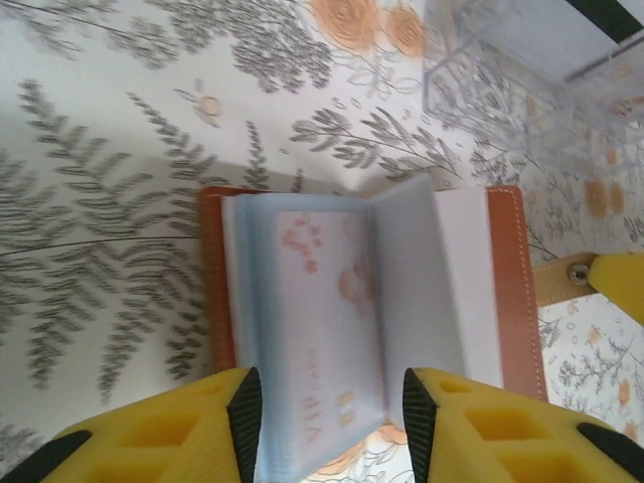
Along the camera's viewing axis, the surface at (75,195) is 4.9 inches out.
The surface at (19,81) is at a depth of 4.6 inches.
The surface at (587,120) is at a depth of 10.7 inches.
